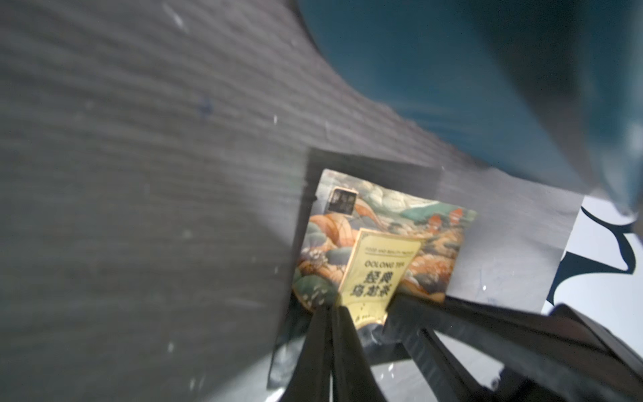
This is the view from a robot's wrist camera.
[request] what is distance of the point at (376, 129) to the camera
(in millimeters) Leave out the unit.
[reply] 91
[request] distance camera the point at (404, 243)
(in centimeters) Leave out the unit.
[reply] 10.2
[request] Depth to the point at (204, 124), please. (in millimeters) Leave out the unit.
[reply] 57
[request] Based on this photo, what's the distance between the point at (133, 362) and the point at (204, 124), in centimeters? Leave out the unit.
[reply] 6.3
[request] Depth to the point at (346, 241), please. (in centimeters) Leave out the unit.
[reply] 8.8
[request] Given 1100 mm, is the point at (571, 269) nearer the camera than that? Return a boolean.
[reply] True
